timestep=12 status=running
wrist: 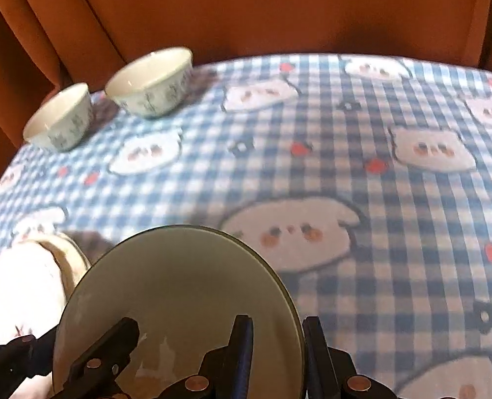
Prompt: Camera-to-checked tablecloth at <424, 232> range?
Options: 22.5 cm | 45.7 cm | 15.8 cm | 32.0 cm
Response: 22.5 cm

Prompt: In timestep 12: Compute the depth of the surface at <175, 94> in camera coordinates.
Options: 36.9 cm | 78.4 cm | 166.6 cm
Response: 36.9 cm

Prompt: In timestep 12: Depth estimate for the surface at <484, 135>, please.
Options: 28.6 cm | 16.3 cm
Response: 28.6 cm

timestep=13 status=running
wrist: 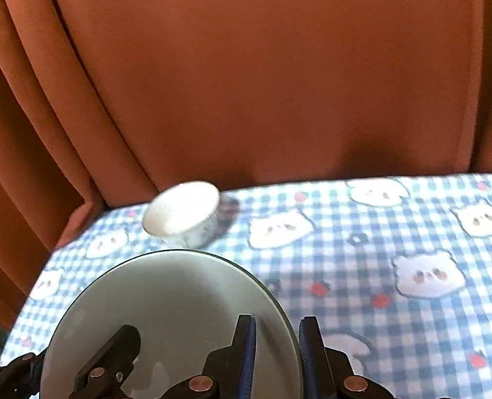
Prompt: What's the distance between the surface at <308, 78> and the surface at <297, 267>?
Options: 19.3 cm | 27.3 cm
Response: 27.3 cm

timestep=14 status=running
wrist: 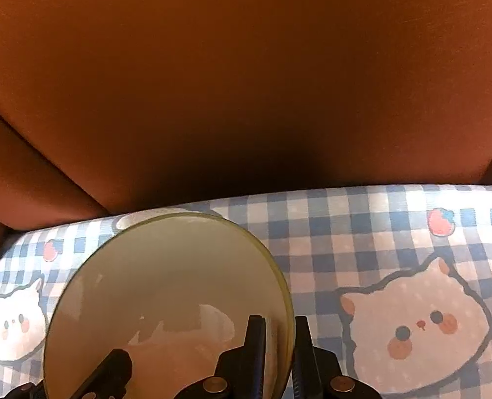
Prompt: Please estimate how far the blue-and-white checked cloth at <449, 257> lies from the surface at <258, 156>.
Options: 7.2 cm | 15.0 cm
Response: 15.0 cm

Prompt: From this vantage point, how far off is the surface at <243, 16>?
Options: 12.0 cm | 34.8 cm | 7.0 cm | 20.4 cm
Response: 12.0 cm

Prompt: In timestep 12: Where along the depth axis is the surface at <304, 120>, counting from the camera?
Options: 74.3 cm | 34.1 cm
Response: 34.1 cm

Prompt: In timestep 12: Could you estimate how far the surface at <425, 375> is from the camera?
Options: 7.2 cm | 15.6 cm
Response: 15.6 cm

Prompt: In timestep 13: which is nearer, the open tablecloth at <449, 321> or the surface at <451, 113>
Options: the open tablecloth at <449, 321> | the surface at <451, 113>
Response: the open tablecloth at <449, 321>

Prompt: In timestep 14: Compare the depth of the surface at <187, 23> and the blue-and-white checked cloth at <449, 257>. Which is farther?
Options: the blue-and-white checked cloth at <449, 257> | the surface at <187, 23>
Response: the blue-and-white checked cloth at <449, 257>

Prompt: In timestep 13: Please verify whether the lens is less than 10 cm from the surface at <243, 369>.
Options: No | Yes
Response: Yes

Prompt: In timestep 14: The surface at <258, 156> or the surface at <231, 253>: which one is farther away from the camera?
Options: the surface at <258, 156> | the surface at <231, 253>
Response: the surface at <258, 156>

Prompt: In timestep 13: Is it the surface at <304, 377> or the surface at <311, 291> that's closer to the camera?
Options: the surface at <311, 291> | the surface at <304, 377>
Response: the surface at <304, 377>

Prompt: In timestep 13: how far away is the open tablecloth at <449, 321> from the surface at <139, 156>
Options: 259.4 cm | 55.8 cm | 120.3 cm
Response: 55.8 cm

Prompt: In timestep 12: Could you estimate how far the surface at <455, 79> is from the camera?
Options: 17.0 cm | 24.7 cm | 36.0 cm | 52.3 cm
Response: 36.0 cm

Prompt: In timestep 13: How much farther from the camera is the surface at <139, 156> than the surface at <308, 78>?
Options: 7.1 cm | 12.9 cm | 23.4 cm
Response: 12.9 cm

